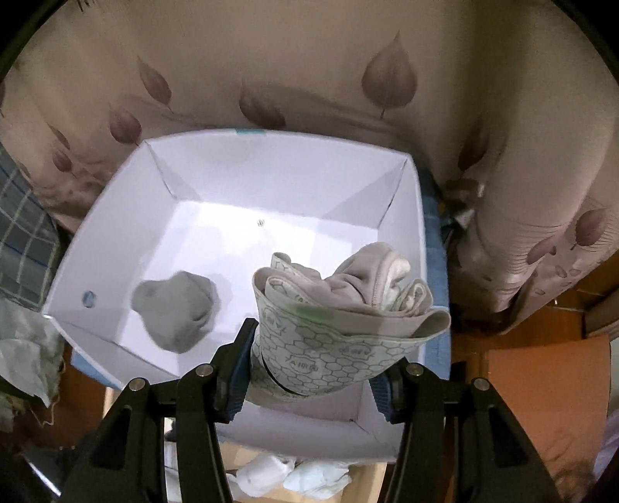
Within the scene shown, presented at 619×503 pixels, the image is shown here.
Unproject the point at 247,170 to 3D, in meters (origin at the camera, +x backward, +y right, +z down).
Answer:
(-0.241, -0.067, -0.100)

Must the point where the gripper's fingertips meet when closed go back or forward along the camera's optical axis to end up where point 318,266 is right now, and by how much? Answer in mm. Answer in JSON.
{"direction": "forward", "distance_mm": 132}

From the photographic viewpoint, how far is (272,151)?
0.215m

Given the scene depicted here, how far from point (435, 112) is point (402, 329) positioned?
0.243m

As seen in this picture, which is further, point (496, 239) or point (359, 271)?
point (496, 239)

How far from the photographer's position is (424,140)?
0.240 m

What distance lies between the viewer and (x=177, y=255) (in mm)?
265

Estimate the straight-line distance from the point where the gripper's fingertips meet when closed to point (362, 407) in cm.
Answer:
12.0

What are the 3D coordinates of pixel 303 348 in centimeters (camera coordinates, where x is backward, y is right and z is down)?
(-7.1, -0.2, 2.7)

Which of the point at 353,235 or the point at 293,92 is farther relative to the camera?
the point at 353,235

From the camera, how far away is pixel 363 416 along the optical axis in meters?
0.174

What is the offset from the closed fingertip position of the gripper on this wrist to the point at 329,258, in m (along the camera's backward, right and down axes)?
(-0.136, 0.021, -0.041)

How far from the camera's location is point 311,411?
0.191 meters

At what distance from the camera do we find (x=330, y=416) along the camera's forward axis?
0.188 m

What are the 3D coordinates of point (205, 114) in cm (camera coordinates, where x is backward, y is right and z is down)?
(-26.6, -14.5, -20.7)

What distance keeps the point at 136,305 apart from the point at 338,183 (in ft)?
0.790

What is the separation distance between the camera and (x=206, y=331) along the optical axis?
0.226m

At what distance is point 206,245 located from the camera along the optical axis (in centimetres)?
27.2

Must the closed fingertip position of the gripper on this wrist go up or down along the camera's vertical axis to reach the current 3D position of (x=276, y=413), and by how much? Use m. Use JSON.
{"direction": "down", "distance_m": 0.097}

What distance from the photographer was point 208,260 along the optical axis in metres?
0.263

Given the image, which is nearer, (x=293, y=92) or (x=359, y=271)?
(x=359, y=271)

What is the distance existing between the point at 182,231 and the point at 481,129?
0.400 m

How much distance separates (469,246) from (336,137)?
22.0 centimetres

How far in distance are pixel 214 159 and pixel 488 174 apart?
1.191ft

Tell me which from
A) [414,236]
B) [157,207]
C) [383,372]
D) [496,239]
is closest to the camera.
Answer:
[383,372]

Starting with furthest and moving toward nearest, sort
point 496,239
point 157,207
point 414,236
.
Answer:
point 157,207, point 496,239, point 414,236

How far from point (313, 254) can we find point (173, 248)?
0.177 metres
